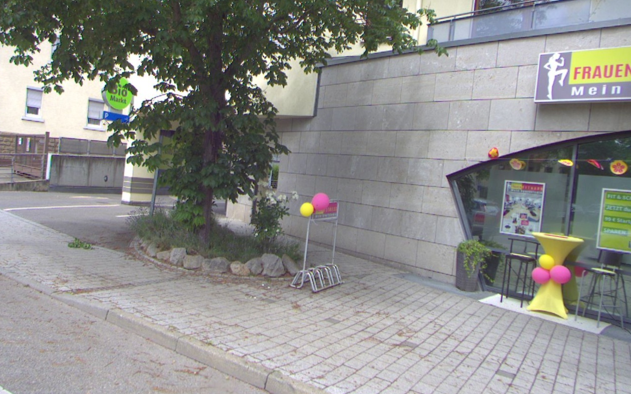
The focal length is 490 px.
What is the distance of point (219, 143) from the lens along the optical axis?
8.28 metres

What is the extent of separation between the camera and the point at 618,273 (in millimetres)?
7724

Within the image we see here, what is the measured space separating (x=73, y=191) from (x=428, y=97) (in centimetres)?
1335

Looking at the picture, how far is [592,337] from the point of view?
6.82 m

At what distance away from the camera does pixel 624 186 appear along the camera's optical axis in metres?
7.77

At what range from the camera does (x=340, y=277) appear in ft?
26.0

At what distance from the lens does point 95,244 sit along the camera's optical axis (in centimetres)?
880

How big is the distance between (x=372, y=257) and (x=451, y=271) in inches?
68.5

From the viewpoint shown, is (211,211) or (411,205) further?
(411,205)

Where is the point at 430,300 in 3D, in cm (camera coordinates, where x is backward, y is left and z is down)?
(-767, -169, 150)

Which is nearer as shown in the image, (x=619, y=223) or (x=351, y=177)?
(x=619, y=223)

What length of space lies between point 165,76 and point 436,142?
5075mm

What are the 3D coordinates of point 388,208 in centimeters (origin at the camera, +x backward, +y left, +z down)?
(-1018, -145, 23)

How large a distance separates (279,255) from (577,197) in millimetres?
4744

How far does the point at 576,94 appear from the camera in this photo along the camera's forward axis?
7.84 metres

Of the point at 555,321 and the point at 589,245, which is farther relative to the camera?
the point at 589,245

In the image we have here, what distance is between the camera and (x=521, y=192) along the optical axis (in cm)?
867

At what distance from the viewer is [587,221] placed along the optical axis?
8.03 metres

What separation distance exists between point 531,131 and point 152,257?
6509mm

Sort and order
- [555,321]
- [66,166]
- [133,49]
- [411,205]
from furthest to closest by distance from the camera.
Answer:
[66,166] > [411,205] > [555,321] > [133,49]

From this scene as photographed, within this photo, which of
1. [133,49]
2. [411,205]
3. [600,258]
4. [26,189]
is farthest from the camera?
[26,189]

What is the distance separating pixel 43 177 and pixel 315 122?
10.1 m

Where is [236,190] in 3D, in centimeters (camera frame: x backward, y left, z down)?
(-758, 124, -10)
